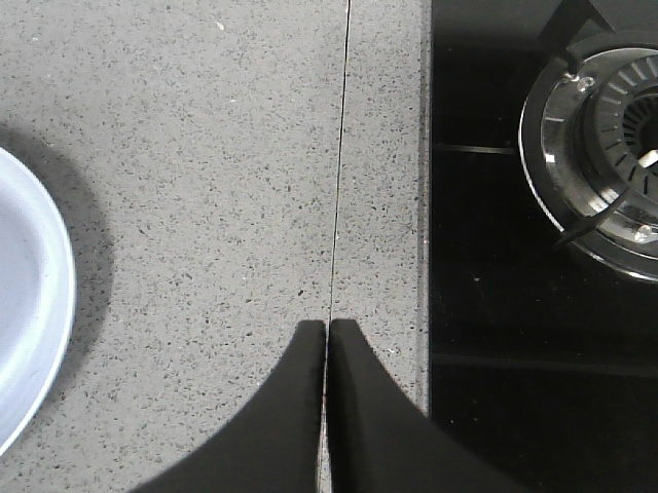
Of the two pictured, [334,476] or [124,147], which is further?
[124,147]

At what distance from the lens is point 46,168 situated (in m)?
0.33

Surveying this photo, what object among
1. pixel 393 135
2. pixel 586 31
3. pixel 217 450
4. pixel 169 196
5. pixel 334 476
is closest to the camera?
pixel 217 450

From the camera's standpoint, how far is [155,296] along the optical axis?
0.31 m

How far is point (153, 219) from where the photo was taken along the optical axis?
322mm

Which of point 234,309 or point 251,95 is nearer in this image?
point 234,309

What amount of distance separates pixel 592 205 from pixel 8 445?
0.35 meters

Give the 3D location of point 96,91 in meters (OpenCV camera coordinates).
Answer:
(-0.159, -0.094, 0.348)

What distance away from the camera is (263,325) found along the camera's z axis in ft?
1.00

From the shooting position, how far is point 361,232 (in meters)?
0.33

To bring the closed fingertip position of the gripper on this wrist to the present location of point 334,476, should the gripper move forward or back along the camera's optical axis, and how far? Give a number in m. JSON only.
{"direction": "back", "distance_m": 0.019}

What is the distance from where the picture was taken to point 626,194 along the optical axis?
302 mm

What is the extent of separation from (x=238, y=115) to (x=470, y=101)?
0.16 meters

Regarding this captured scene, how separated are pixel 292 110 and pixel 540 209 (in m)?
0.18

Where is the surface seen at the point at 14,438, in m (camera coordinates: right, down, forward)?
(-0.160, 0.105, 0.260)

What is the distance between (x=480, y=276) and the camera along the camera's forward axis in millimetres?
318

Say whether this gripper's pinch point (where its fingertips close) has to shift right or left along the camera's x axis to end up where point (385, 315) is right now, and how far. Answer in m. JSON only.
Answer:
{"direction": "right", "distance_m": 0.033}

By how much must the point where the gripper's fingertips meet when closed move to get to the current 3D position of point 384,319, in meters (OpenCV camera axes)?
(0.032, 0.024, 0.188)

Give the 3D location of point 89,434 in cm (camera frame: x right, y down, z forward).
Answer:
(-13.2, 11.2, 28.1)

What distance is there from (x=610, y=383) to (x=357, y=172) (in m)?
0.20

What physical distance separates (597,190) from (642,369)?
0.11 metres

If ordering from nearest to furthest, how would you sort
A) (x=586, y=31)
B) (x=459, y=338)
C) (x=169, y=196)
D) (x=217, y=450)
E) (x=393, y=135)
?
(x=217, y=450) < (x=459, y=338) < (x=169, y=196) < (x=393, y=135) < (x=586, y=31)

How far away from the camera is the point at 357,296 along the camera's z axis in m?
0.31

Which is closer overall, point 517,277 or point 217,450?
point 217,450

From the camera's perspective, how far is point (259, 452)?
0.07 metres

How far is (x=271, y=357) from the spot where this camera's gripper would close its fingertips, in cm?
18.7

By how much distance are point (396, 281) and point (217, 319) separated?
0.11 m
